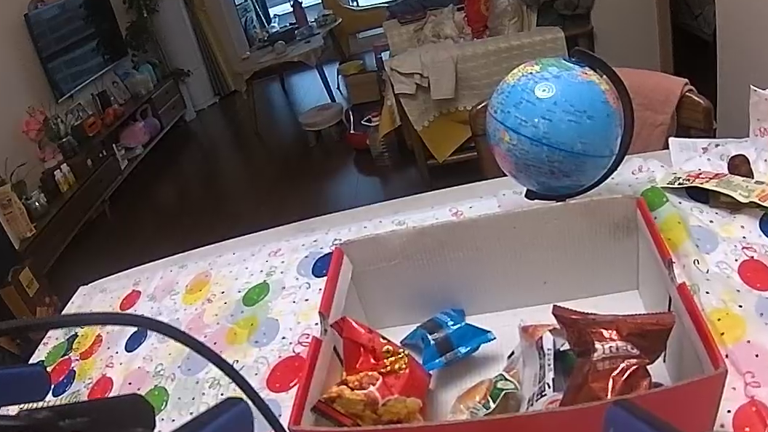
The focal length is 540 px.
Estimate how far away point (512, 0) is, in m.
1.95
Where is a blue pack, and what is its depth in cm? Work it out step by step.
Position in the image: (447, 338)
Edges: (433, 316), (460, 359)
Size in pixels = sqrt((460 - 433)**2 + (359 - 316)**2) = 51 px
Physical size ~ 4.6 cm
Depth = focal length * physical size / size in pixels = 540 * 4.6 / 51 = 48.7 cm
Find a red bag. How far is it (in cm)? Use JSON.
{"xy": [378, 378], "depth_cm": 38.0}
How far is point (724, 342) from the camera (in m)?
0.42
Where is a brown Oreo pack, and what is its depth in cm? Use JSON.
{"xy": [611, 356], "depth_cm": 33.9}
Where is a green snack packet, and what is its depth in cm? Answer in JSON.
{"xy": [727, 187], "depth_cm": 55.6}
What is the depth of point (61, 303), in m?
2.23
